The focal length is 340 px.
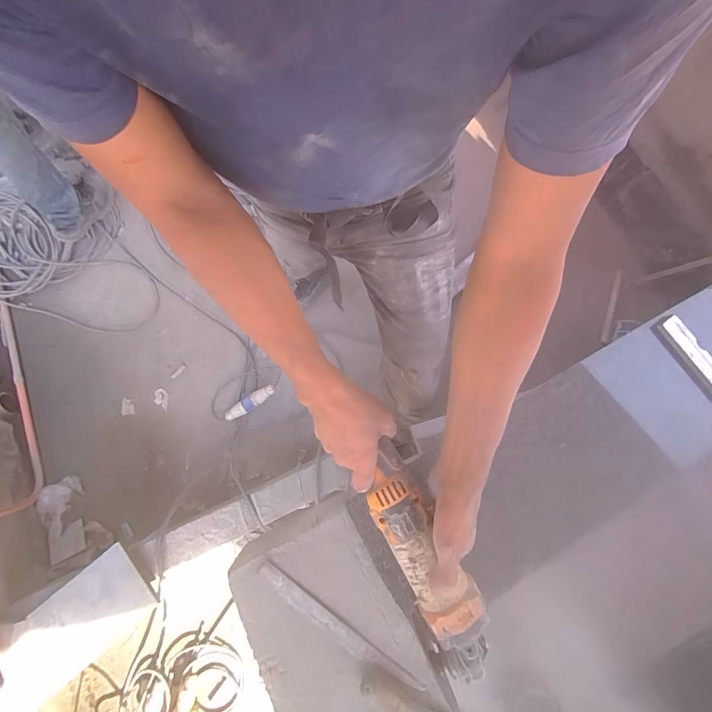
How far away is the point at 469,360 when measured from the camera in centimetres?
34.2

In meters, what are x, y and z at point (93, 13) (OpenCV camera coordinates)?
(-0.129, -0.168, 0.168)

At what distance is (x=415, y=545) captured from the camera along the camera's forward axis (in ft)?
1.29

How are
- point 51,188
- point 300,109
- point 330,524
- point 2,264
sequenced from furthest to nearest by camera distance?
point 2,264
point 51,188
point 330,524
point 300,109

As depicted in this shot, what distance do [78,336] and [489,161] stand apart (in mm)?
1496

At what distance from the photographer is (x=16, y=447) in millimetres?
1177

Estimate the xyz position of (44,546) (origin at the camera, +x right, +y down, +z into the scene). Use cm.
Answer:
(-100.3, 61.4, 110.1)

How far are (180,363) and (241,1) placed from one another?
4.307ft

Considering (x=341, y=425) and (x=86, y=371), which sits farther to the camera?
(x=86, y=371)

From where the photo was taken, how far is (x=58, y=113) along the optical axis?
0.684 ft

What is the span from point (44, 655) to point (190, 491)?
1.671 ft

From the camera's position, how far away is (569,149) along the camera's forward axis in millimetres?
201

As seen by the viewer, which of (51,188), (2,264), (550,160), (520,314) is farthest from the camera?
(2,264)

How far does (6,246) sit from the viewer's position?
1.37 m

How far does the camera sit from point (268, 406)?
131.6 centimetres

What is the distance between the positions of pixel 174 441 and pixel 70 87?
1256 mm

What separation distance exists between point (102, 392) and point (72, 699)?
0.91 m

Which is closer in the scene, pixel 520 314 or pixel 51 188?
pixel 520 314

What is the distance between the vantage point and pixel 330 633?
0.48 m

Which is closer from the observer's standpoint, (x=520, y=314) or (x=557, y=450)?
(x=520, y=314)

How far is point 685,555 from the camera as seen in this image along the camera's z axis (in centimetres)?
58.5

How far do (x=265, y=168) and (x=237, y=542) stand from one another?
1202mm

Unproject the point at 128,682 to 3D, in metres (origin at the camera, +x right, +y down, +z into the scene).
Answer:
(-0.720, 1.031, 1.080)
